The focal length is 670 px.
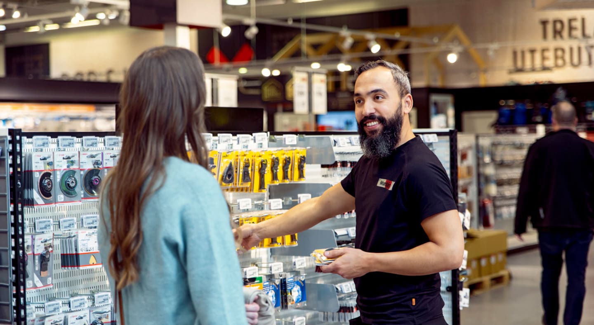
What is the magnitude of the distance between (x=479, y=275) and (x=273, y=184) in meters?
4.80

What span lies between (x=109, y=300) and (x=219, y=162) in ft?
2.64

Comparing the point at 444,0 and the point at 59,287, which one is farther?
the point at 444,0

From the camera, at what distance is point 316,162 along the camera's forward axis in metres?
3.66

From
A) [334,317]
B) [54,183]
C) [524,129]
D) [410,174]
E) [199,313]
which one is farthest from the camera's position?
[524,129]

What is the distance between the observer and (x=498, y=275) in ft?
25.7

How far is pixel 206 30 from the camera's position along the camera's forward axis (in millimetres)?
19938

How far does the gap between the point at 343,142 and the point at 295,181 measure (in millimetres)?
368

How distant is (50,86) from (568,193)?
8305 millimetres

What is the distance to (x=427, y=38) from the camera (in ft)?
58.4

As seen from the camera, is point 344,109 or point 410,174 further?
point 344,109

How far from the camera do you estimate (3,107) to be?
399 inches

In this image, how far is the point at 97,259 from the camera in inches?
118

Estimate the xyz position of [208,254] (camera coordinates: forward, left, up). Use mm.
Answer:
(1440, 191, -198)

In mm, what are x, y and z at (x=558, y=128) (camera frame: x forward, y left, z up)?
(5469, -2136, 276)

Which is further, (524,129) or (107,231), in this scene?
(524,129)

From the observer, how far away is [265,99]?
1482 cm

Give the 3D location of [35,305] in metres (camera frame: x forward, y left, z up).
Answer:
(2.81, 1.10, -0.60)

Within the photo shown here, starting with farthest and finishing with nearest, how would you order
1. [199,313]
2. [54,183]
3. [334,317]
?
1. [334,317]
2. [54,183]
3. [199,313]

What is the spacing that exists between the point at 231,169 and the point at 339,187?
780 millimetres

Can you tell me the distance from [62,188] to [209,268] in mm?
1696

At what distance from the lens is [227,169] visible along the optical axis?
10.6 feet

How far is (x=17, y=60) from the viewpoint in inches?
727
